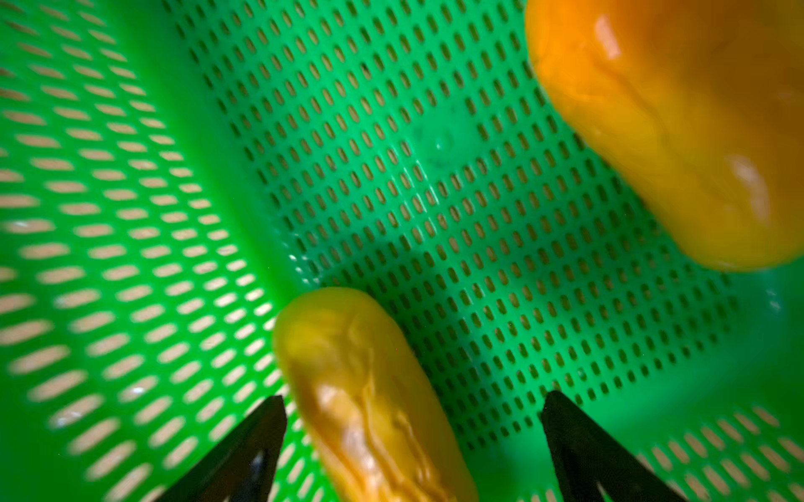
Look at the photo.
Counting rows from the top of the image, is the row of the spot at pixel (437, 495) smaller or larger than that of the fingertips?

larger

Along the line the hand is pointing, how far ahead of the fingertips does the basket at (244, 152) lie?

8 cm

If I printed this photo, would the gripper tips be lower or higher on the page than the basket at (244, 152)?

lower

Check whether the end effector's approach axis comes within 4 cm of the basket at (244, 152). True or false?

false

